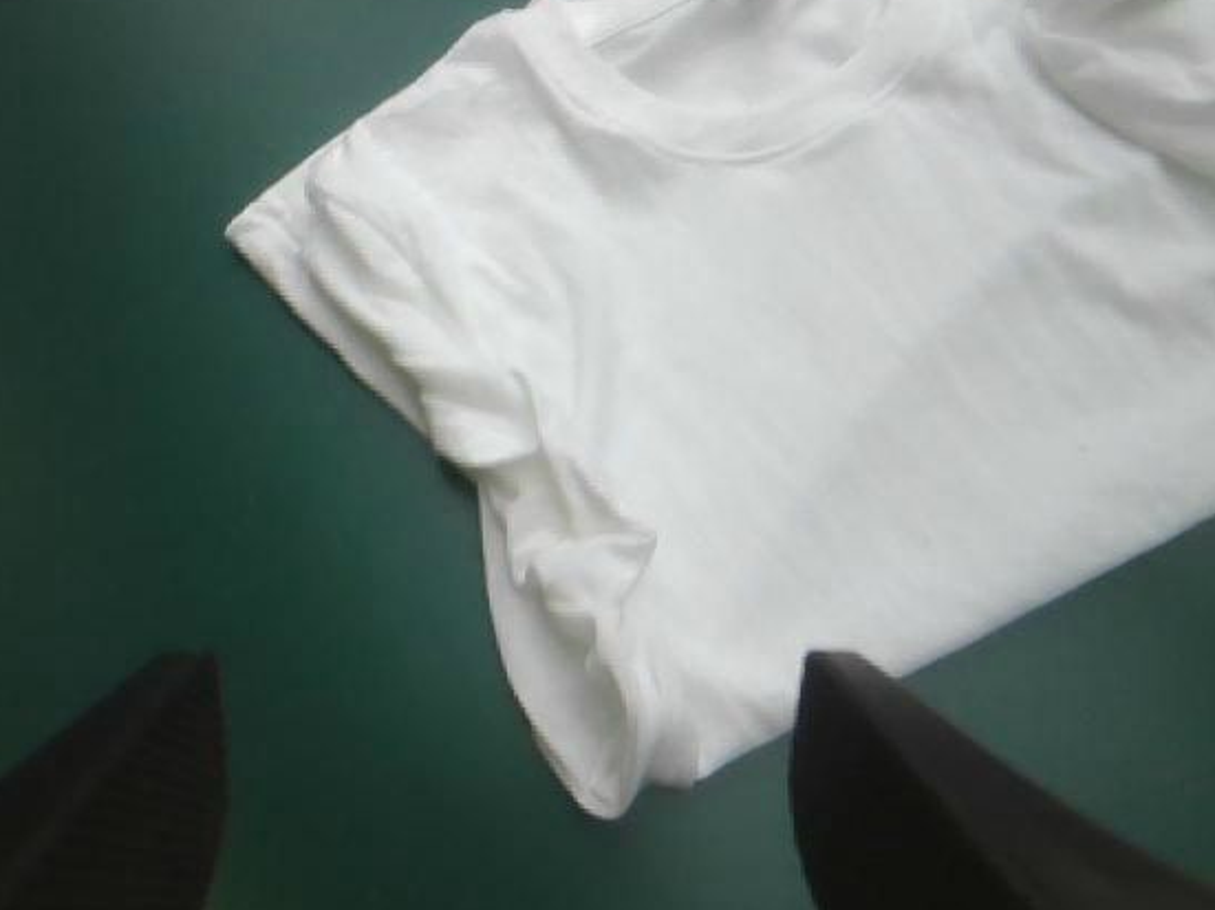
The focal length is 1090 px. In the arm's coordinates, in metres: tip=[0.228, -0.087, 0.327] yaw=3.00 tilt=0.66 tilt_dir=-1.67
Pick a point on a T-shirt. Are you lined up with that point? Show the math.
T-shirt: at (790, 287)
Going straight down, the gripper lands at: (545, 757)
Offset right in the image ≈ 0.099 m
Offset up in the image ≈ 0.167 m
Image right, in the arm's axes = (cos(yaw), sin(yaw)) = (cos(3.00), sin(3.00)) = (-0.990, 0.141)
Image up, in the arm's axes = (-sin(yaw), cos(yaw)) = (-0.141, -0.990)
Move = offset right × image right + offset up × image up = 0.099 × (-0.990, 0.141) + 0.167 × (-0.141, -0.990) = (-0.122, -0.151) m
New position = tip + move = (0.228, -0.087) + (-0.122, -0.151) = (0.106, -0.238) m
Length of the move = √((-0.122)² + (-0.151)²) = 0.194 m
Lined up (within 0.02 m)? 0.194 ≥ 0.02, so no
